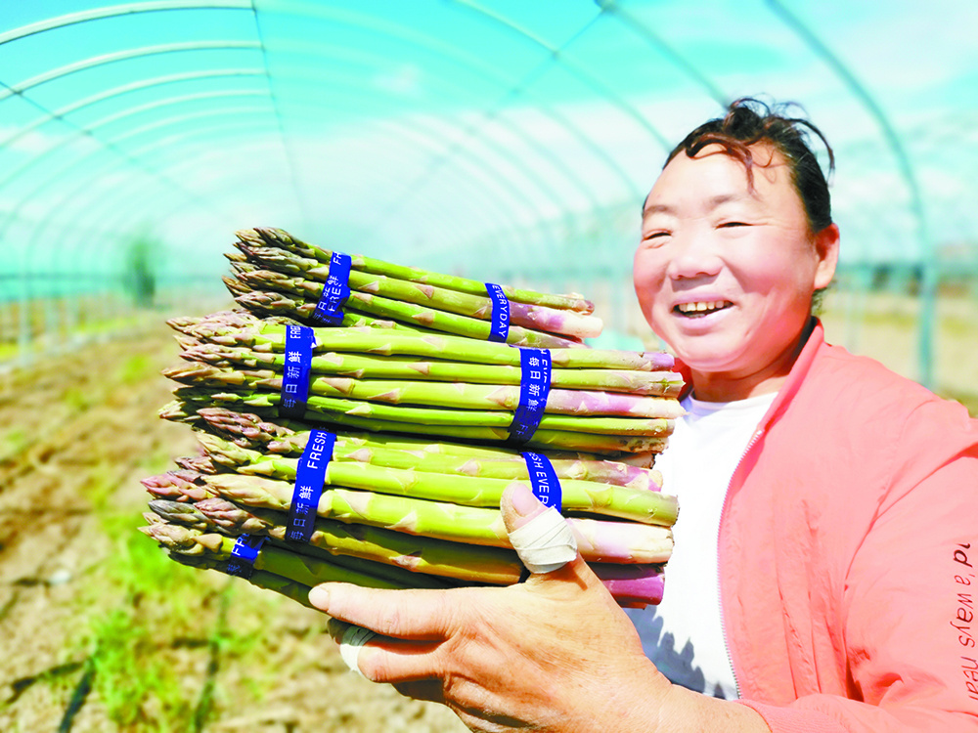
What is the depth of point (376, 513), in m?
0.407
